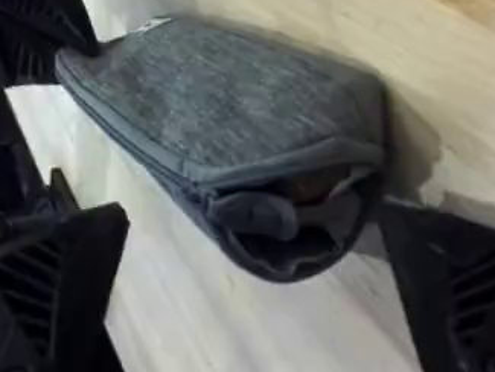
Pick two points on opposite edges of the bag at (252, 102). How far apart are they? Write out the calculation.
Actual span: about 8.8 cm
Edges: (166, 189), (306, 49)
Span in the image = sqrt((306 - 166)^2 + (189 - 49)^2) = 198 px
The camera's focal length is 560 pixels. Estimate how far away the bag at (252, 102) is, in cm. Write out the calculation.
Distance from the camera = focal length * actual span / span in the image = 560 * 8.8 / 198 = 24.9 cm
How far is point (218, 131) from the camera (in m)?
0.22
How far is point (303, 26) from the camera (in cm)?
27.9
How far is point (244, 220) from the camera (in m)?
0.21
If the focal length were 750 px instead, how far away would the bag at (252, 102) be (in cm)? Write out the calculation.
Distance from the camera = focal length * actual span / span in the image = 750 * 8.8 / 198 = 33.3 cm
